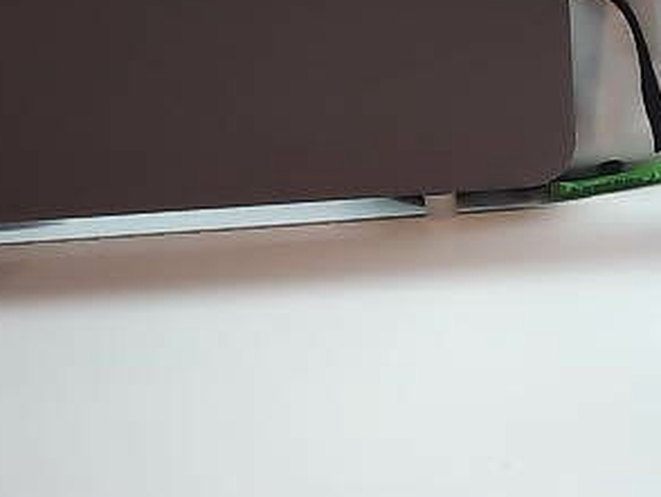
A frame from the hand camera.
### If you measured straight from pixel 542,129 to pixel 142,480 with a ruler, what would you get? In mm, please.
364 mm

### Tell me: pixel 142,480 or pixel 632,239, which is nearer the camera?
pixel 142,480

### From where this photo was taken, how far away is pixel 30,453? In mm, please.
544 mm

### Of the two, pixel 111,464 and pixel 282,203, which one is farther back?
pixel 282,203

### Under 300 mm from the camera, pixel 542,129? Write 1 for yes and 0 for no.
0

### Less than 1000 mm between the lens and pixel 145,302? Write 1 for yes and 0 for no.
1

